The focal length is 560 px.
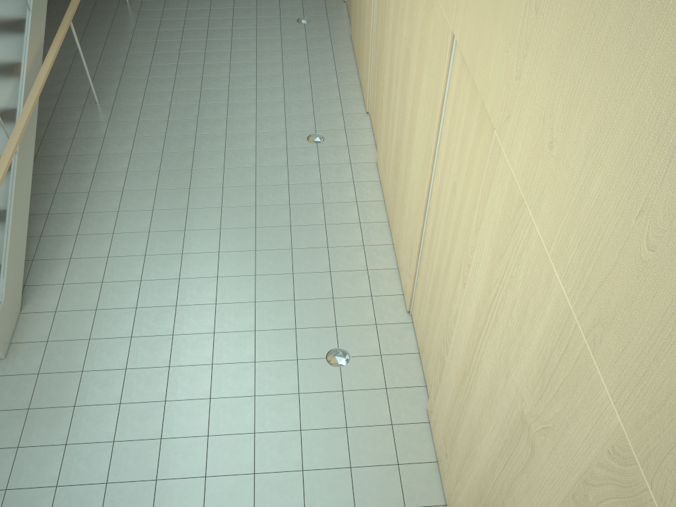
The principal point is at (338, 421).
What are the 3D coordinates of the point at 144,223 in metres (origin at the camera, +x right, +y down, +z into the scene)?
(-1.79, -1.83, 5.19)

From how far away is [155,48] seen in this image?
7140mm

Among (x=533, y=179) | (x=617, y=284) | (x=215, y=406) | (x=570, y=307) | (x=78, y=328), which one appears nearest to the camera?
(x=617, y=284)

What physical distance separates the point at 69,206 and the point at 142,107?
72.6 inches

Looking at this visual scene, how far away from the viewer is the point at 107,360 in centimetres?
428

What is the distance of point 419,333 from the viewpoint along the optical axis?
4.29m

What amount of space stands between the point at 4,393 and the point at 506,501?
3608 millimetres

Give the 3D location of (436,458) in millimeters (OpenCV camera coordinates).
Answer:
(673, 253, 3822)

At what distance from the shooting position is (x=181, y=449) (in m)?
3.84

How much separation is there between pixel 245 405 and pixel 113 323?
1386 millimetres

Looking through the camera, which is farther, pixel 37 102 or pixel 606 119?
pixel 37 102

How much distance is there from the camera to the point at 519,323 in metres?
2.22

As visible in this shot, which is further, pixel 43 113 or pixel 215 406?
pixel 43 113

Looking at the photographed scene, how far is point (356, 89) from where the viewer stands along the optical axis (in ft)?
21.7

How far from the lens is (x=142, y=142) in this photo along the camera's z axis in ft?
19.5

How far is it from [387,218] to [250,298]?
1.61 meters

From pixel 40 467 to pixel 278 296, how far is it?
222 centimetres

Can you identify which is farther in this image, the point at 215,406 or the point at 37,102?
the point at 37,102

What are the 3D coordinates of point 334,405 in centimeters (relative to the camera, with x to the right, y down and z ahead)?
(-3, -11, 406)

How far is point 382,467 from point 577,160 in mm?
2402

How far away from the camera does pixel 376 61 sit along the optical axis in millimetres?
5574

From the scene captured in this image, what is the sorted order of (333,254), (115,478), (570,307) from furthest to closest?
(333,254) > (115,478) > (570,307)

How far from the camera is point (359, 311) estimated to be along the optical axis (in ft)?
15.0
